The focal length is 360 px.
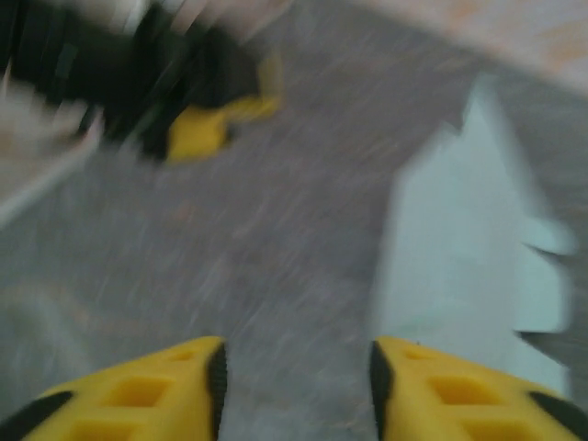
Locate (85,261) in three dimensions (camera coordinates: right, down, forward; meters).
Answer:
(-0.236, 0.049, 0.397)

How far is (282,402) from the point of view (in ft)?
1.012

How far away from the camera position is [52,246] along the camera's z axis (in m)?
0.411

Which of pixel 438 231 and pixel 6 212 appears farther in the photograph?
pixel 6 212

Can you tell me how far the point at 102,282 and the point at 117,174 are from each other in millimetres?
143

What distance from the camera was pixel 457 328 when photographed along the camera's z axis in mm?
321

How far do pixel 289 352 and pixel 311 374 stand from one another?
0.090 feet

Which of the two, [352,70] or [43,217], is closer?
[43,217]

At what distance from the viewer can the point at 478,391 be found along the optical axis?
68mm

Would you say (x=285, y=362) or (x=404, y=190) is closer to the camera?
(x=285, y=362)

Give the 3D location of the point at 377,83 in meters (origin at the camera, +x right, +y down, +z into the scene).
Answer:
(0.105, -0.178, 0.473)

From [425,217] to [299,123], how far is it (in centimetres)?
19.5

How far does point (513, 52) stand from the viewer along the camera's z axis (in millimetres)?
466

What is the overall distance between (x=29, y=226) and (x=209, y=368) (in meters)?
0.465

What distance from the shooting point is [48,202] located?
1.453 feet

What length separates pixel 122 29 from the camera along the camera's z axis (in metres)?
0.205

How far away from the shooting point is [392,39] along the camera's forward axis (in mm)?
511
